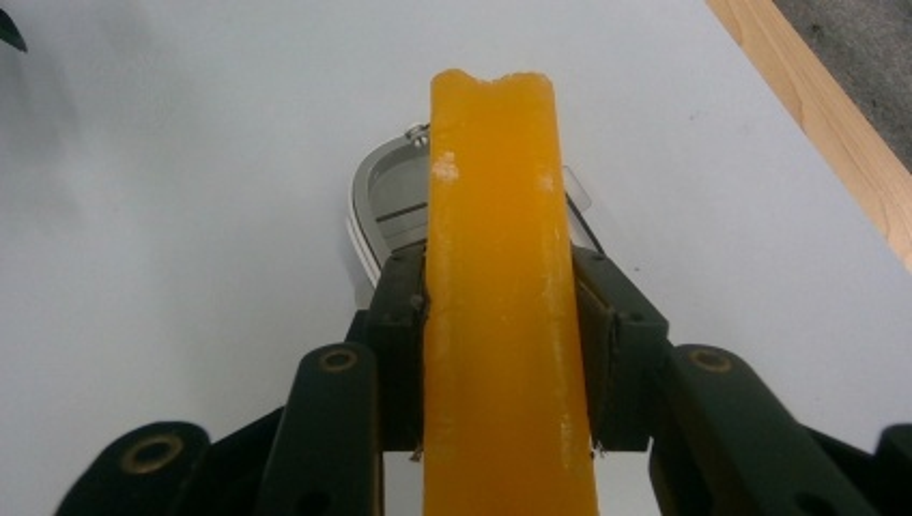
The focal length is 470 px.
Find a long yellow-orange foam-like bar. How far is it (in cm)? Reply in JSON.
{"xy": [508, 463], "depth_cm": 7.6}
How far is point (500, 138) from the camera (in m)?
0.10
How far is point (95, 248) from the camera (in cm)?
24.3
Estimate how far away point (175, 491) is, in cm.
5.0
